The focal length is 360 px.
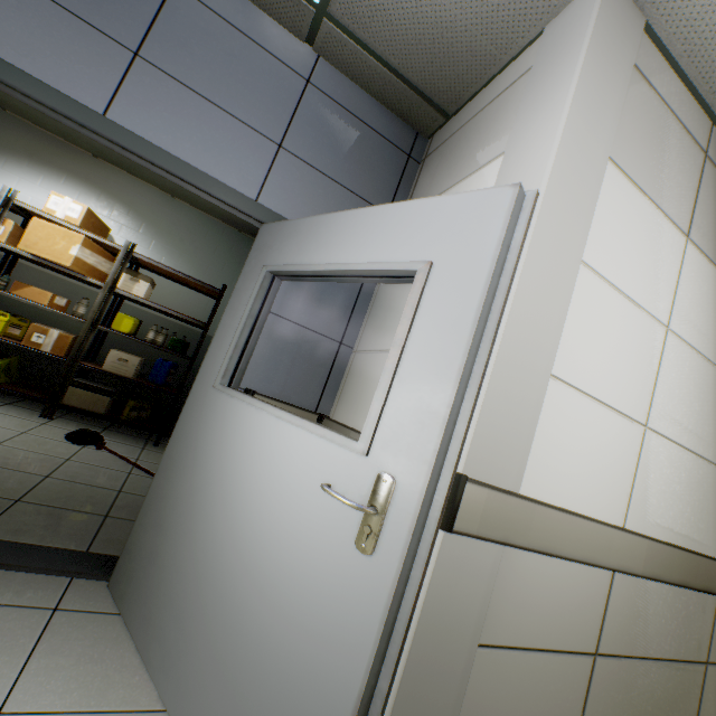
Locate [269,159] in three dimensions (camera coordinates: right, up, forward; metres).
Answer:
(-0.54, 1.21, 2.18)

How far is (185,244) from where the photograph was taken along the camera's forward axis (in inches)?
211

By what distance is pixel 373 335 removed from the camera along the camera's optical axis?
2.21 meters

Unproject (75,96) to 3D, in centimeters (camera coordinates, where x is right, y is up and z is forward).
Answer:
(-140, 130, 178)

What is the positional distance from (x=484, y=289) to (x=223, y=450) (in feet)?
4.07

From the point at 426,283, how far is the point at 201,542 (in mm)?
1330

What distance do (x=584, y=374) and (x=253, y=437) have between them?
139cm

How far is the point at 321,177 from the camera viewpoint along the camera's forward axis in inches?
91.1

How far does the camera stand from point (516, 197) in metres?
1.10

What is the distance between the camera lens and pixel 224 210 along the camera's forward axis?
208cm

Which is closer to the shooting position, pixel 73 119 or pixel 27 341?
pixel 73 119

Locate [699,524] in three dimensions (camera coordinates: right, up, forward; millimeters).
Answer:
(1785, -868, 1870)

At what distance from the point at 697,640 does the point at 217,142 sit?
3736 mm

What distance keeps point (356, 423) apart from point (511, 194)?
1312 mm

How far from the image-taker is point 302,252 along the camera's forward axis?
171cm

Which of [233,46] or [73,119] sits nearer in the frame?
[73,119]

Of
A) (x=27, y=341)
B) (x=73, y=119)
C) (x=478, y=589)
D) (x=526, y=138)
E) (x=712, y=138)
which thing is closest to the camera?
(x=478, y=589)

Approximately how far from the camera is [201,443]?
65.9 inches

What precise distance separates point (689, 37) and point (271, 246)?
7.04ft

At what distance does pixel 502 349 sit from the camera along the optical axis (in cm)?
125

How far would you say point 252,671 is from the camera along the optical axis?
1.10 meters

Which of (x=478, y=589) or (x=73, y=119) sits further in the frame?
(x=73, y=119)

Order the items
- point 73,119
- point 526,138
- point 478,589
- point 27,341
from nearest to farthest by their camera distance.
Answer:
point 478,589, point 526,138, point 73,119, point 27,341
